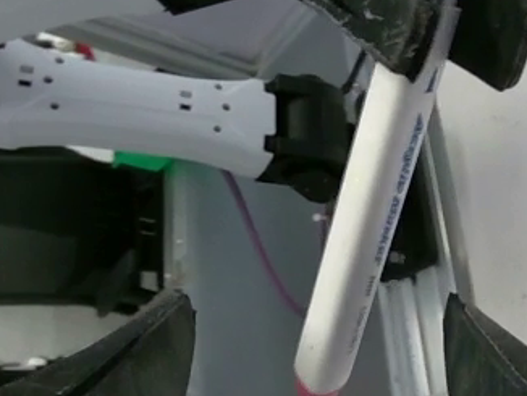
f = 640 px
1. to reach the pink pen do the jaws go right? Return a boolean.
True
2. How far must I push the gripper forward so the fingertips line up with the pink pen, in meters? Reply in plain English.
Looks like 0.012 m.
